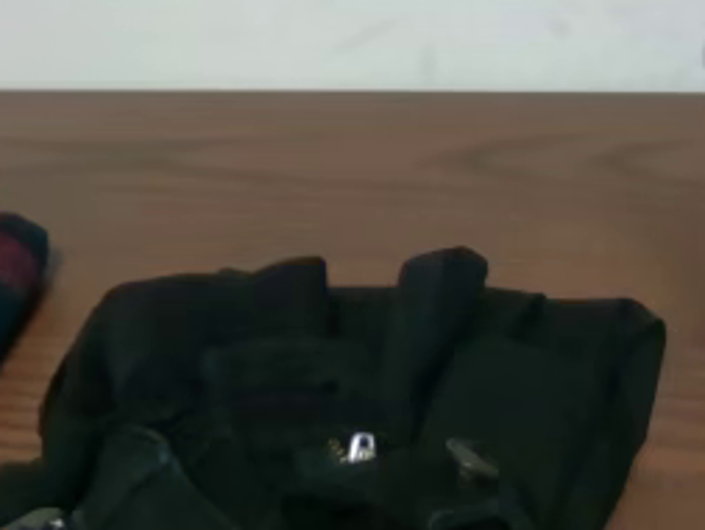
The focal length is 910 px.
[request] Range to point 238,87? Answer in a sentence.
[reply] The camera is separated from point 238,87 by 0.626 m.
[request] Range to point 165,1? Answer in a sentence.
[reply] The camera is separated from point 165,1 by 0.602 m.
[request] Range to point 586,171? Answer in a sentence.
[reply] The camera is separated from point 586,171 by 0.495 m.
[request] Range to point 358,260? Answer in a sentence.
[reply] The camera is separated from point 358,260 by 0.439 m.
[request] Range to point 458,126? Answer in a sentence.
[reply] The camera is separated from point 458,126 by 0.555 m.
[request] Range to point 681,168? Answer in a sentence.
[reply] The camera is separated from point 681,168 by 0.489 m.
